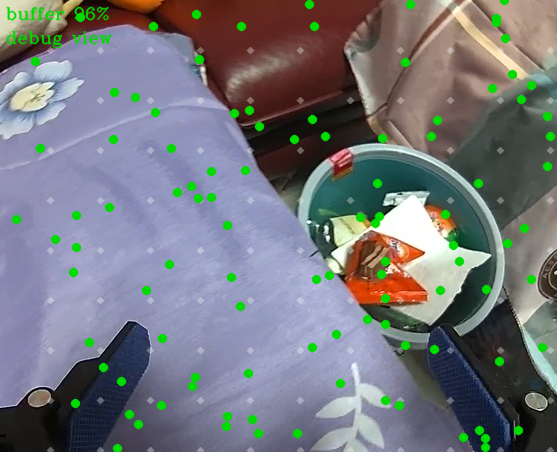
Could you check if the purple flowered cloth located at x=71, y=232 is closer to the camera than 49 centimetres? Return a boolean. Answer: True
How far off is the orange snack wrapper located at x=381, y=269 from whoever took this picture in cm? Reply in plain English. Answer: Seen from the camera, the orange snack wrapper located at x=381, y=269 lies at a depth of 30.2 centimetres.
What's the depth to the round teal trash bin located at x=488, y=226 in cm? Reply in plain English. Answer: From the lens, the round teal trash bin located at x=488, y=226 is about 34.4 centimetres away.
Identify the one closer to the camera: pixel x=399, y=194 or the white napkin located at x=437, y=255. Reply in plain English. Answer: Of the white napkin located at x=437, y=255 and pixel x=399, y=194, the one nearer the lens is the white napkin located at x=437, y=255.
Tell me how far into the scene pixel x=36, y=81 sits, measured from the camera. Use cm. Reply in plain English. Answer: From where the picture was taken, pixel x=36, y=81 is about 32.0 centimetres away.
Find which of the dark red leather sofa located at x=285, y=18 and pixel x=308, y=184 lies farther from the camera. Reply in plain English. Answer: Of the dark red leather sofa located at x=285, y=18 and pixel x=308, y=184, the camera is farther from the dark red leather sofa located at x=285, y=18.
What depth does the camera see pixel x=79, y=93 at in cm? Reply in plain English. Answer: Pixel x=79, y=93 sits 30.9 centimetres from the camera.
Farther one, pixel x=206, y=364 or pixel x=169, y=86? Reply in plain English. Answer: Given pixel x=206, y=364 and pixel x=169, y=86, the farther one from the lens is pixel x=169, y=86.
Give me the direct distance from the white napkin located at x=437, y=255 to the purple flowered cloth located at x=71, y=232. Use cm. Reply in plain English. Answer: The direct distance between the white napkin located at x=437, y=255 and the purple flowered cloth located at x=71, y=232 works out to 34.4 centimetres.
